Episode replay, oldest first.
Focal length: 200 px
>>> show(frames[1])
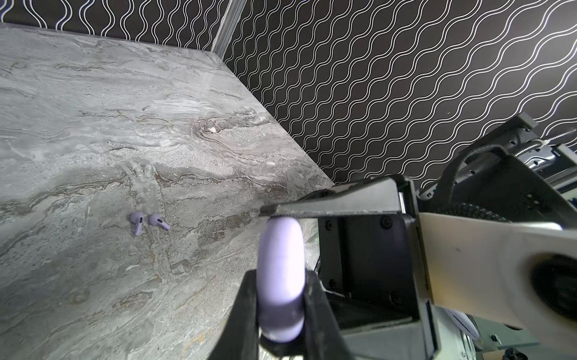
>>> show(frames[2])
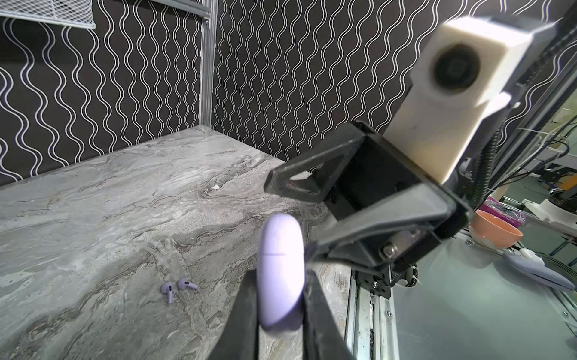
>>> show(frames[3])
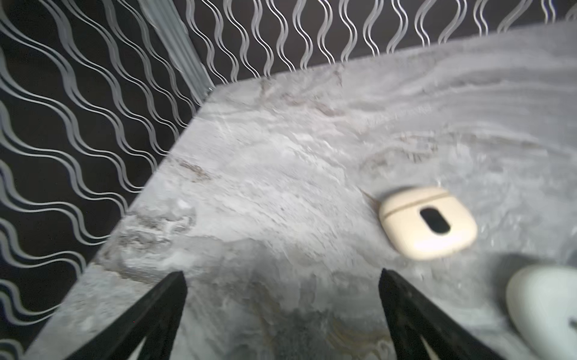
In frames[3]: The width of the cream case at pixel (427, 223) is fifty-two millimetres.
